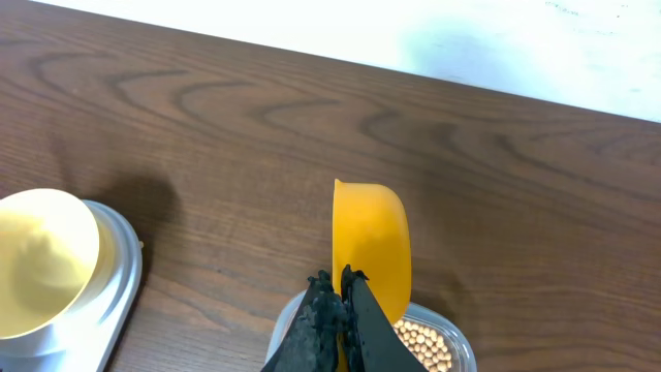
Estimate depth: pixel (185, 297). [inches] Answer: 13.4 in
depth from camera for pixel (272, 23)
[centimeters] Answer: 41.8 cm
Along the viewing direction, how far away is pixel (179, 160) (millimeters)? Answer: 395 mm
